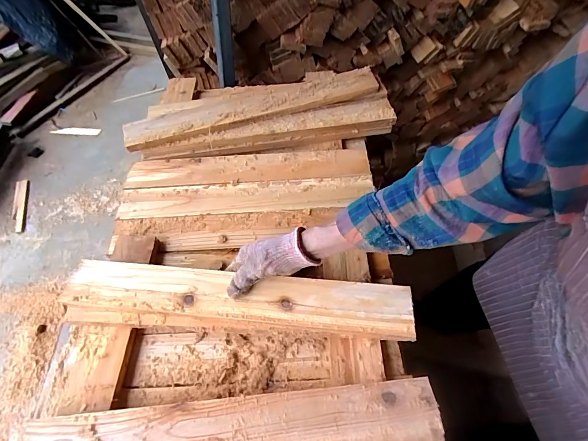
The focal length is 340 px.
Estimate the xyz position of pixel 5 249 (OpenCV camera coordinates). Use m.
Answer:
(-1.916, 0.194, 2.285)

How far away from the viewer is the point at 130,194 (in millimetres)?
698

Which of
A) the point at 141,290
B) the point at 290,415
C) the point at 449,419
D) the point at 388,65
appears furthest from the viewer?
the point at 388,65

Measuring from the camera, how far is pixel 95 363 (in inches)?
19.44

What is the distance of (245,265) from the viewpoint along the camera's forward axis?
1.597 feet

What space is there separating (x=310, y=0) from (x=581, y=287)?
0.960 m

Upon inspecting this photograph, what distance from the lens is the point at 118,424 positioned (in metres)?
0.426

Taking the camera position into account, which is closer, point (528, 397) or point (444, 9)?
point (528, 397)

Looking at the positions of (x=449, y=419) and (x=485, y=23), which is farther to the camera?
(x=485, y=23)

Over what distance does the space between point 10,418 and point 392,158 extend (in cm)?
226.2

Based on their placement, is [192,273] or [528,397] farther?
[528,397]

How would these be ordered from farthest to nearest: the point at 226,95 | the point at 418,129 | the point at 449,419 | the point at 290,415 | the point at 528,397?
the point at 418,129 → the point at 449,419 → the point at 226,95 → the point at 528,397 → the point at 290,415

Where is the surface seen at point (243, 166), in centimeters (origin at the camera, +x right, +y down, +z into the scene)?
(-10.5, -11.3, 71.8)

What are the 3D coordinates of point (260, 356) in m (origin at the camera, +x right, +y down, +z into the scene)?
(-0.049, 0.197, 0.497)

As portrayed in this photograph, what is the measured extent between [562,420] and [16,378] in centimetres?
229.4

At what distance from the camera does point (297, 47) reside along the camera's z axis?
3.401ft

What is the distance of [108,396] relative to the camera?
466 millimetres

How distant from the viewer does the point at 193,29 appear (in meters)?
1.027

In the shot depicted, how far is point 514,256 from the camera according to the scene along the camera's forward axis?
22.78 inches

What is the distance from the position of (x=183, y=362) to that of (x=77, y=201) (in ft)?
8.180

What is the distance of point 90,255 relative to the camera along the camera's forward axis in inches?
90.08

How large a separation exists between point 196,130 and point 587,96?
664 mm

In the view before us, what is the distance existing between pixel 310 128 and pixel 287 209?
8.11 inches
